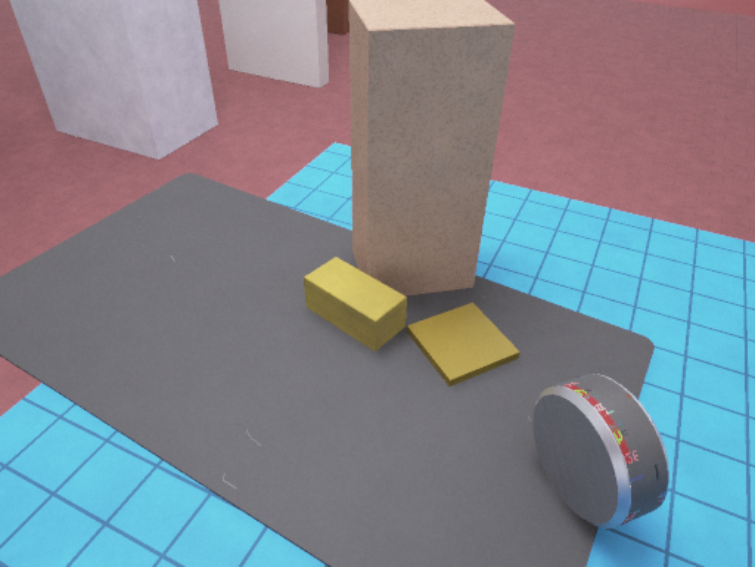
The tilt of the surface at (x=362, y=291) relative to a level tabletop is 0°.
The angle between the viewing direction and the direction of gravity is 50°.
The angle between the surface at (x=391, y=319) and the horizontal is 89°.
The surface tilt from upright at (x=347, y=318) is 0°.
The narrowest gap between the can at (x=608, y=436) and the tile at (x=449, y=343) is 7.0 cm.
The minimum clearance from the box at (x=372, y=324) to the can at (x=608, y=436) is 13.4 cm.
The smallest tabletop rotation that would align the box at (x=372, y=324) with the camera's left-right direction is 41°.
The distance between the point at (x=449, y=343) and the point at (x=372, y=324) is 6.5 cm.
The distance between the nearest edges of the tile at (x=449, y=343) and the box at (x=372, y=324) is 0.5 cm.
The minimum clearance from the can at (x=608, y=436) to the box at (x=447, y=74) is 16.0 cm.
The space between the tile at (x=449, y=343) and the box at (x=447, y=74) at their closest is 2.7 cm.
